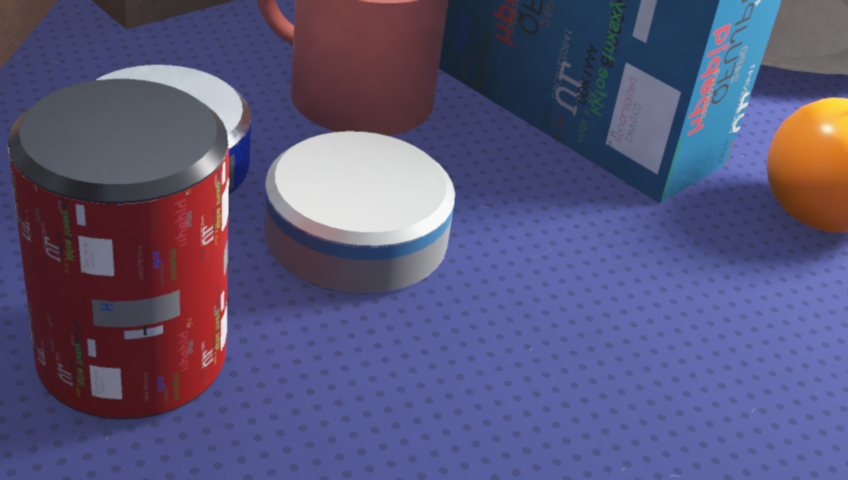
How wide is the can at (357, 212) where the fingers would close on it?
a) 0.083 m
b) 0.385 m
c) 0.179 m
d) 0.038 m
a) 0.083 m
